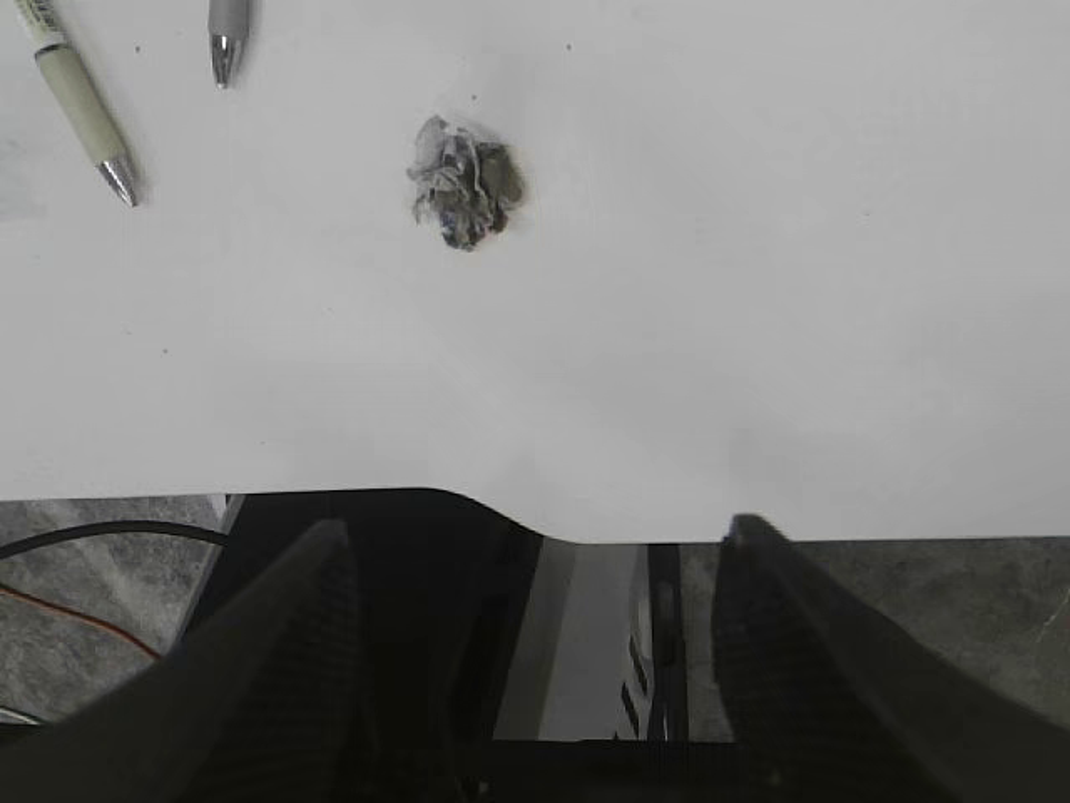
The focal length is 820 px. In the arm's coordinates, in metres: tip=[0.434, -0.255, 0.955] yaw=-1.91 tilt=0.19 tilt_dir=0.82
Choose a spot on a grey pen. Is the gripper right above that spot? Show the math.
Grey pen: at (64, 74)
Going straight down, the gripper lands at: (605, 277)
Gap right in the picture ≈ -0.181 m
Gap up in the picture ≈ 0.061 m
Picture right, in the arm's axes = (cos(yaw), sin(yaw)) = (cos(-1.91), sin(-1.91)) = (-0.333, -0.943)
Picture up, in the arm's axes = (-sin(yaw), cos(yaw)) = (0.943, -0.333)
Move = gap right × picture right + gap up × picture up = -0.181 × (-0.333, -0.943) + 0.061 × (0.943, -0.333) = (0.118, 0.150) m
New position = tip + move = (0.434, -0.255) + (0.118, 0.150) = (0.552, -0.105) m
Length of the move = √(0.118² + 0.150²) = 0.191 m
Lined up (within 0.02 m)? 0.191 ≥ 0.02, so no
